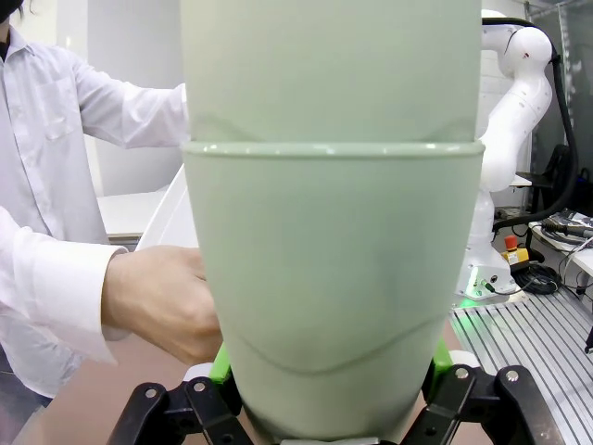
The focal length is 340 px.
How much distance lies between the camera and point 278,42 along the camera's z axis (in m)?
0.052

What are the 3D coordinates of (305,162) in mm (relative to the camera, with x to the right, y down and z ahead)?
(1, -11, 56)

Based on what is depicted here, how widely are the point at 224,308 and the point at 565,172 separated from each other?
9.698 ft

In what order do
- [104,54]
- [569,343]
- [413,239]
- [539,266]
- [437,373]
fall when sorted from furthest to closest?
1. [104,54]
2. [539,266]
3. [569,343]
4. [437,373]
5. [413,239]

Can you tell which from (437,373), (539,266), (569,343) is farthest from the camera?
(539,266)

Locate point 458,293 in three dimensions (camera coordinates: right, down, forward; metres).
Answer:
(0.421, 0.170, 0.802)

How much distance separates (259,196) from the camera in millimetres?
61

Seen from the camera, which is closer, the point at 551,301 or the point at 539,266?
the point at 551,301

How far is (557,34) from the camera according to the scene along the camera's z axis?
8.355ft

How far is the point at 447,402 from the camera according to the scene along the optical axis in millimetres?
79

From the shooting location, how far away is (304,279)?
0.067 metres

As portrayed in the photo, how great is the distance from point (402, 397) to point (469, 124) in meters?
0.077

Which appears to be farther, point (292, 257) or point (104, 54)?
point (104, 54)

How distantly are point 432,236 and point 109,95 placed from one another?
68.7 cm

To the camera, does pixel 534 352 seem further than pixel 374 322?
Yes

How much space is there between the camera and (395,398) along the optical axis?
87 mm

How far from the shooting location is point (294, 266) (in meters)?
0.066

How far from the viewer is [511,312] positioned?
0.707 metres

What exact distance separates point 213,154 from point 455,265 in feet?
0.196

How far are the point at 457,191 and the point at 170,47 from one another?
282.9 centimetres

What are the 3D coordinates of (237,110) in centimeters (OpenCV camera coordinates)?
(-1.1, -2.2, 6.0)

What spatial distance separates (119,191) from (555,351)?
219.0 cm

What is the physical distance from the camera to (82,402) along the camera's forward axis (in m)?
0.363
